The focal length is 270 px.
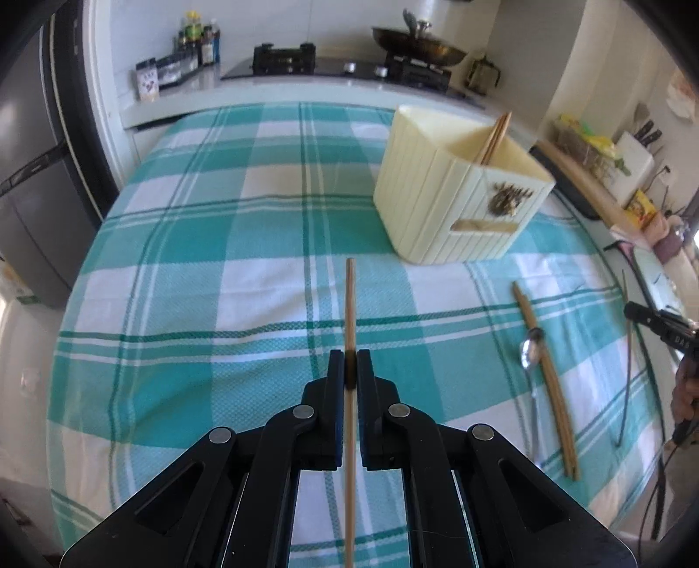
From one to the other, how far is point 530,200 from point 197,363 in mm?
333

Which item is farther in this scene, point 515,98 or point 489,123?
point 515,98

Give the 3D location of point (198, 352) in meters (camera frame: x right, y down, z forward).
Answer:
(-0.117, 0.050, 0.187)

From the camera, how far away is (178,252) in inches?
9.32

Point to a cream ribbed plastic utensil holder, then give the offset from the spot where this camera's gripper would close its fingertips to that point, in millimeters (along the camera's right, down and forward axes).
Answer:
(441, 196), offset (77, -110, 70)

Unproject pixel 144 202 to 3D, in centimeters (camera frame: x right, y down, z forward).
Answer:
(-27.2, -11.7, 27.4)

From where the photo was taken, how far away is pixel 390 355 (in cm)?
21.3

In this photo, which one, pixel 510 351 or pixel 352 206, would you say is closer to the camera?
pixel 510 351

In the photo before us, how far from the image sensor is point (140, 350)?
0.579 ft

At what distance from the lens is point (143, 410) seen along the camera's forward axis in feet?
0.493

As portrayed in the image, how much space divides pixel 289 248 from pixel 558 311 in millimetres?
337

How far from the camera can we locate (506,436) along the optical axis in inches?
7.10

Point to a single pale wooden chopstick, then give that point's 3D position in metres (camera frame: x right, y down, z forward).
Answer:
[350, 301], at (0.002, 0.007, 0.149)

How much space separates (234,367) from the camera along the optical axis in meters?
0.187

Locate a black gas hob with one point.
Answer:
[284,59]

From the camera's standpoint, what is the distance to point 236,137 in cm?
38.4

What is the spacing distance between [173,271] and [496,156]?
0.384 metres

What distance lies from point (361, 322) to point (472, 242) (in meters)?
0.142

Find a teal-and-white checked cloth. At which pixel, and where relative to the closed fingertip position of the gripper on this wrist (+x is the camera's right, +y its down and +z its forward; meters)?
[209, 244], offset (-0.140, -0.081, 0.118)

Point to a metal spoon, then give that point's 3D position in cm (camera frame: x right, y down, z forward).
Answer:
(530, 354), at (18.1, 6.4, 21.6)

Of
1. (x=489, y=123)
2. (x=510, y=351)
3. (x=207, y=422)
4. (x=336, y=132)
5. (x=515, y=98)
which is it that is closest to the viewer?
(x=207, y=422)

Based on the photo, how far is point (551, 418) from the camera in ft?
0.624
